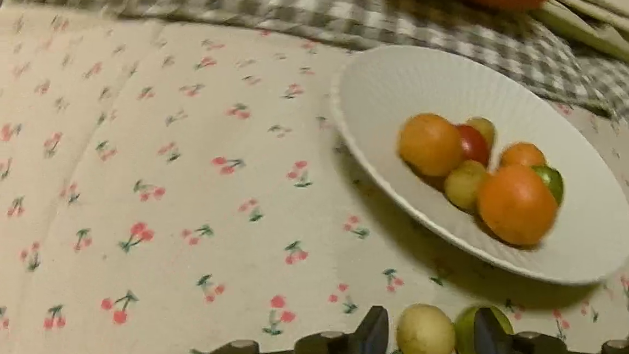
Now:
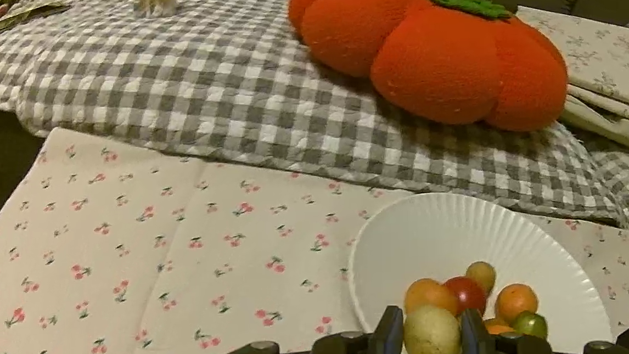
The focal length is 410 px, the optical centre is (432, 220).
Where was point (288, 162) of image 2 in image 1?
[259, 19]
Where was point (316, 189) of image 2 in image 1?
[289, 48]
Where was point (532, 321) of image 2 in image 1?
[546, 176]
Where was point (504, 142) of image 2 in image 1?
[491, 23]
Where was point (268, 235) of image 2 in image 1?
[233, 87]
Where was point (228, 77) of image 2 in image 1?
out of view
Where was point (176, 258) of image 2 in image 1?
[122, 108]
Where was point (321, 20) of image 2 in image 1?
out of view
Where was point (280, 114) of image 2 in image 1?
out of view
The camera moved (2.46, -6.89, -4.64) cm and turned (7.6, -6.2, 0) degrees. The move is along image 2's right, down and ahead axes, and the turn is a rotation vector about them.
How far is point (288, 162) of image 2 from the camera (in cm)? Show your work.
Match in image 1: (259, 19)
Lens distortion: too large to triangulate
Estimated depth: about 35.8 cm
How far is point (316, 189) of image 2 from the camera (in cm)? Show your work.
Match in image 1: (289, 48)
Lens distortion: too large to triangulate
Estimated depth: about 36.6 cm
